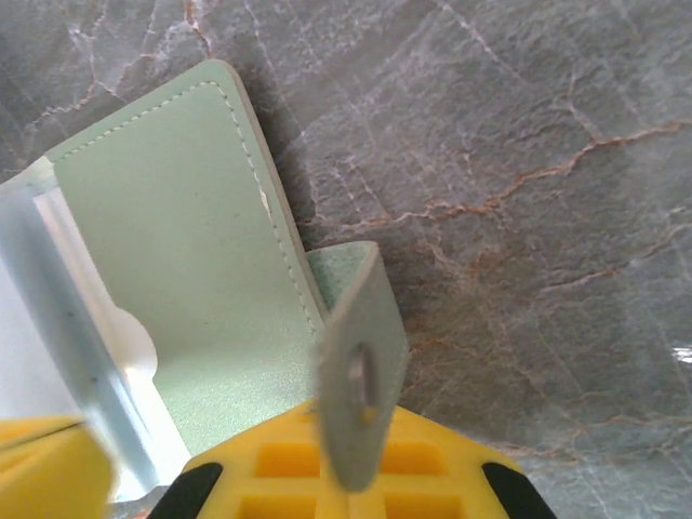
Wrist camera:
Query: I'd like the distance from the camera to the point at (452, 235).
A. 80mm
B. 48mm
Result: A. 80mm
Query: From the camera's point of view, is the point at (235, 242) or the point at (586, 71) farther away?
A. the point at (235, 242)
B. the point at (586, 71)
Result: A. the point at (235, 242)
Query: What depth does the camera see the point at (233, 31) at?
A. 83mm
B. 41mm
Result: A. 83mm
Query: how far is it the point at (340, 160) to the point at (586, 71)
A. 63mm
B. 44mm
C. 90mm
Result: B. 44mm
